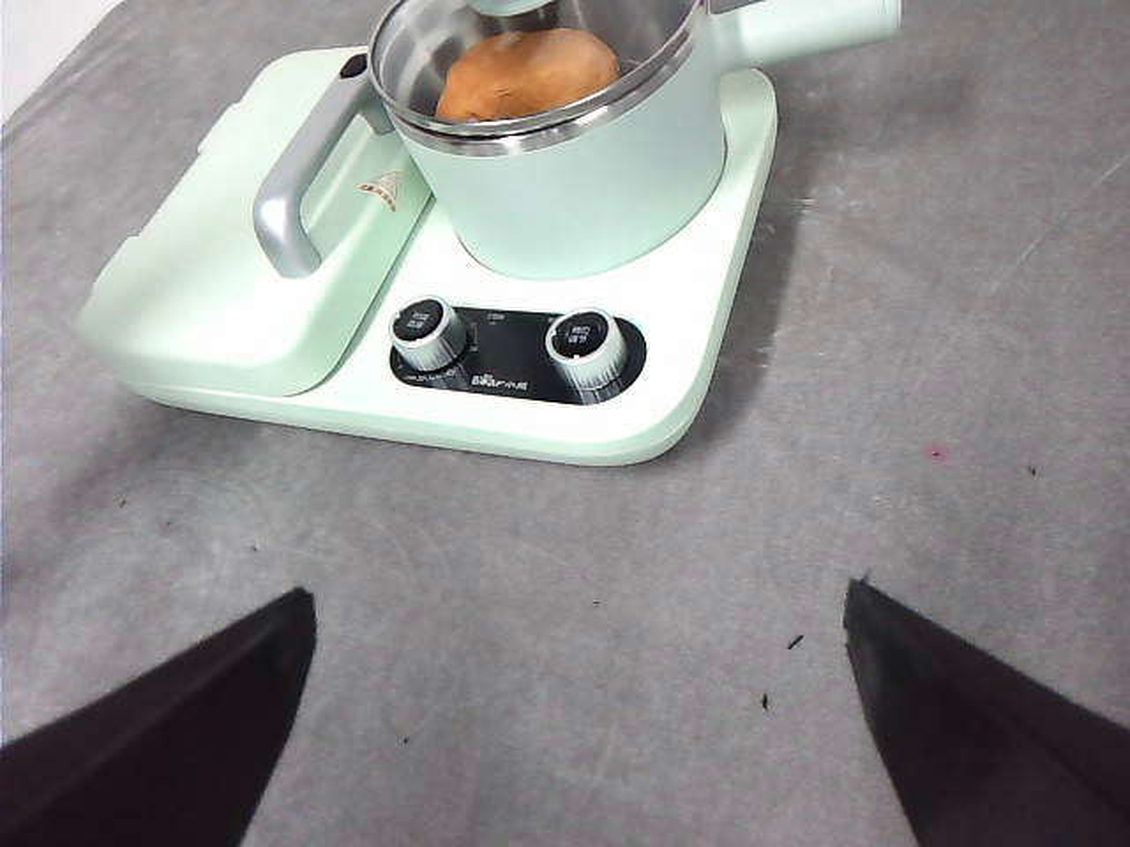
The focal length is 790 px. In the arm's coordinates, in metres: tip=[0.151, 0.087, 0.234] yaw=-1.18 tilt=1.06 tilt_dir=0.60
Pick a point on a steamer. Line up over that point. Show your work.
Steamer: at (583, 168)
Where the gripper would land: below the image
Gap right in the image ≈ -0.031 m
Gap up in the image ≈ 0.244 m
Image right, in the arm's axes = (cos(yaw), sin(yaw)) = (cos(-1.18), sin(-1.18)) = (0.381, -0.925)
Image up, in the arm's axes = (-sin(yaw), cos(yaw)) = (0.925, 0.381)
Move = gap right × image right + gap up × image up = -0.031 × (0.381, -0.925) + 0.244 × (0.925, 0.381) = (0.214, 0.122) m
Goal = tip + move = (0.151, 0.087) + (0.214, 0.122) = (0.365, 0.209) m
Distance to move = √(0.214² + 0.122²) = 0.246 m
Lined up before moving (within 0.02 m)? 0.246 ≥ 0.02, so no
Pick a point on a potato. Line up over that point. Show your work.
Potato: at (525, 73)
Where the gripper would land: below the image
Gap right in the image ≈ -0.049 m
Gap up in the image ≈ 0.287 m
Image right, in the arm's axes = (cos(yaw), sin(yaw)) = (cos(-1.18), sin(-1.18)) = (0.381, -0.925)
Image up, in the arm's axes = (-sin(yaw), cos(yaw)) = (0.925, 0.381)
Move = gap right × image right + gap up × image up = -0.049 × (0.381, -0.925) + 0.287 × (0.925, 0.381) = (0.247, 0.155) m
Goal = tip + move = (0.151, 0.087) + (0.247, 0.155) = (0.398, 0.242) m
Distance to move = √(0.247² + 0.155²) = 0.292 m
Lined up before moving (within 0.02 m)? 0.292 ≥ 0.02, so no
